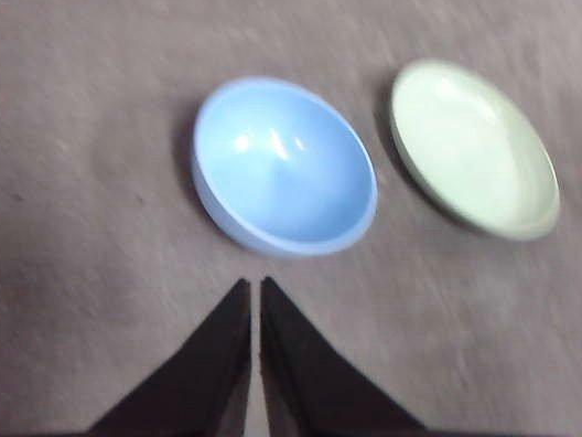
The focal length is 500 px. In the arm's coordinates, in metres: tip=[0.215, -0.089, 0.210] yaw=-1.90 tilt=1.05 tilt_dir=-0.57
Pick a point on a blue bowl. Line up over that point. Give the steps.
Blue bowl: at (283, 166)
Where the gripper would land: (121, 433)
Gap right in the picture ≈ 0.092 m
Gap up in the picture ≈ 0.188 m
Picture right, in the arm's axes = (cos(yaw), sin(yaw)) = (cos(-1.90), sin(-1.90)) = (-0.323, -0.946)
Picture up, in the arm's axes = (-sin(yaw), cos(yaw)) = (0.946, -0.323)
Move = gap right * picture right + gap up * picture up = 0.092 * (-0.323, -0.946) + 0.188 * (0.946, -0.323) = (0.148, -0.148) m
New position = tip + move = (0.215, -0.089) + (0.148, -0.148) = (0.363, -0.237) m
Distance to move = sqrt(0.148^2 + (-0.148)^2) = 0.209 m
Lined up before the move (within 0.02 m)? 0.209 >= 0.02, so no
